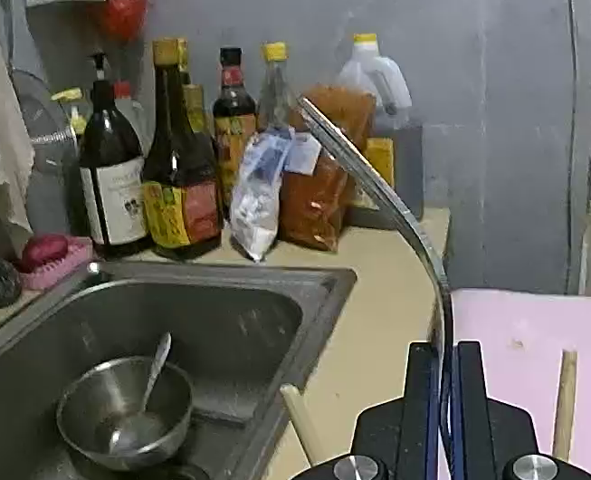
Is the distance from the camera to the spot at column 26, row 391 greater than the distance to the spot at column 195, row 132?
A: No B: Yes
A
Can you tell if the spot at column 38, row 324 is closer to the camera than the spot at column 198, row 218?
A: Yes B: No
A
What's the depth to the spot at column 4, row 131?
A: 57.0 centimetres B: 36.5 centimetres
A
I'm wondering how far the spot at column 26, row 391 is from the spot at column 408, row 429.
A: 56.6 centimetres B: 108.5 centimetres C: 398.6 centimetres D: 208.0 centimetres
A
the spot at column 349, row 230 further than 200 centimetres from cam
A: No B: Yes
A
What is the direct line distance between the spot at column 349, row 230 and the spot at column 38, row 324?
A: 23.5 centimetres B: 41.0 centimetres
B
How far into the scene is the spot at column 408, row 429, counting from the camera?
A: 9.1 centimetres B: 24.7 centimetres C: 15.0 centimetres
A
